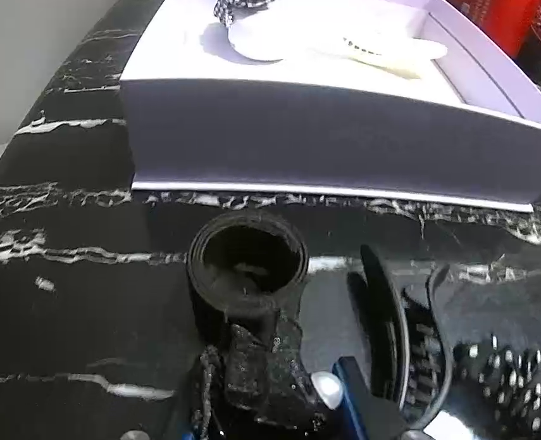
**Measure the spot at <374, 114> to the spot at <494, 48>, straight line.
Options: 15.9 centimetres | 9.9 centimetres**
15.9 centimetres

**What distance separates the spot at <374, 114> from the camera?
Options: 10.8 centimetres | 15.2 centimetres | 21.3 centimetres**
15.2 centimetres

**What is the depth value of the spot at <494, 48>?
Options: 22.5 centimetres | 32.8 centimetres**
22.5 centimetres

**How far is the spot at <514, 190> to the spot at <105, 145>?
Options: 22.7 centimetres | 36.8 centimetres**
22.7 centimetres

